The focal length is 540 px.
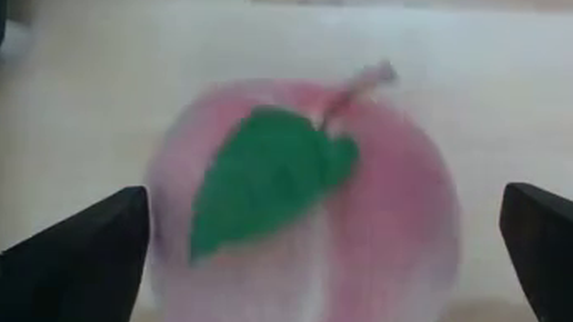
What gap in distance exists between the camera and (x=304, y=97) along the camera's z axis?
0.17m

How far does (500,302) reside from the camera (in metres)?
0.17

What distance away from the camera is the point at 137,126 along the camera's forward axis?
0.18 m

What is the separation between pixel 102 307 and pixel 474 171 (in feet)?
0.41

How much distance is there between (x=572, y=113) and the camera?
0.17 m

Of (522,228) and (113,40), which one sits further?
(113,40)

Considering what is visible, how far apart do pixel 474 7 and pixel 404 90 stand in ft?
0.11

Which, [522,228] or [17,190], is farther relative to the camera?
[17,190]

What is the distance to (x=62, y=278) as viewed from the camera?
0.07m

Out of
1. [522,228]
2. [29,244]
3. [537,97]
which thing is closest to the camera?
[29,244]

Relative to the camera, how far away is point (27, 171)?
0.19 meters

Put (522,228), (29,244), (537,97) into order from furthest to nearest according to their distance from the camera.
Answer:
1. (537,97)
2. (522,228)
3. (29,244)

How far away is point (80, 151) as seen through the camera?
186mm

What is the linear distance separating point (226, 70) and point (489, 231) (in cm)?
9.9

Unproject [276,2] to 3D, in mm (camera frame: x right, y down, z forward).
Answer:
(-3, -52, 174)

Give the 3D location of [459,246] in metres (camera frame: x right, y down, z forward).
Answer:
(0.054, 0.027, 0.173)

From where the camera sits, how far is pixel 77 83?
0.603 ft

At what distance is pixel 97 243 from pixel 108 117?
0.357ft

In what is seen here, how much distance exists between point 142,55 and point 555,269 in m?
0.14

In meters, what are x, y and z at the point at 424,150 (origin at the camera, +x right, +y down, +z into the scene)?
(0.043, -0.004, 0.170)

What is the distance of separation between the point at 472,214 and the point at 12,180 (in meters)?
0.16

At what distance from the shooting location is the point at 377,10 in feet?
0.56
